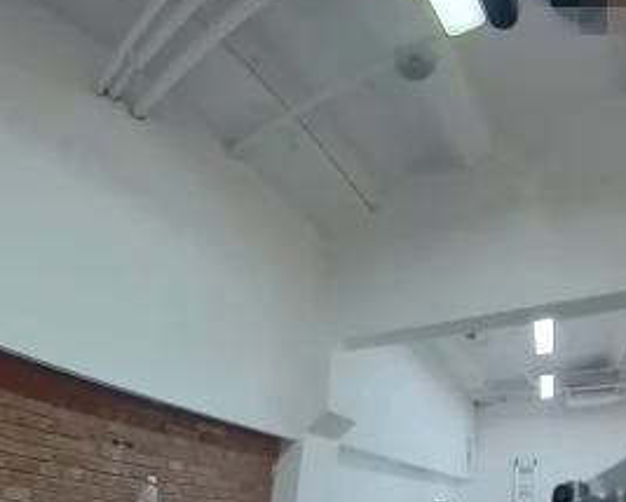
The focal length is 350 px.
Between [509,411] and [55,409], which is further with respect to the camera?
[509,411]

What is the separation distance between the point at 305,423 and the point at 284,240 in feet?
4.071

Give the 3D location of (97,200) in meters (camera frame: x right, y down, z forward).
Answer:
(-0.920, -0.264, 1.419)

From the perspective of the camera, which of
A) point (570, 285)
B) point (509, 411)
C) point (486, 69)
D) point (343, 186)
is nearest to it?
point (570, 285)

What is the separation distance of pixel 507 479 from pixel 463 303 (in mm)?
5042

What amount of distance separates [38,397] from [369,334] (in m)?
1.836

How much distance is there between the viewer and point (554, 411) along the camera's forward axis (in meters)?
5.184

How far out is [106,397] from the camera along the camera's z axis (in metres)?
1.247

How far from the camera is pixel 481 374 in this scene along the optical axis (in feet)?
16.508

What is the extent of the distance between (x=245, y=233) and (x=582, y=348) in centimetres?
470.6

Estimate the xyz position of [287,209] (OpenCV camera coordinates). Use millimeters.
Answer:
(-184, -303, 2662)

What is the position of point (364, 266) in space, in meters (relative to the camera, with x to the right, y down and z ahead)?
(0.364, 0.101, 2.559)

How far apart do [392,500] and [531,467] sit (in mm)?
3614

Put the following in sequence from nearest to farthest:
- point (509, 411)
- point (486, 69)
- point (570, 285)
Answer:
point (570, 285) < point (486, 69) < point (509, 411)

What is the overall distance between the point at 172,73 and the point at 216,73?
0.399 metres

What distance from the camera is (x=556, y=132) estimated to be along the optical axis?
228.4 centimetres

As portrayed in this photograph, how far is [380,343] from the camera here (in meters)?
2.301

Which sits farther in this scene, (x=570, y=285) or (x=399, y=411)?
(x=399, y=411)

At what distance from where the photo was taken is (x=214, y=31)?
148.1cm

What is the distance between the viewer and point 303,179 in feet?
8.501

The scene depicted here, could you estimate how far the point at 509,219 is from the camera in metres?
2.142

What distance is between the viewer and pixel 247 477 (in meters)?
1.700

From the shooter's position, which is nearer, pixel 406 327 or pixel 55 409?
pixel 55 409
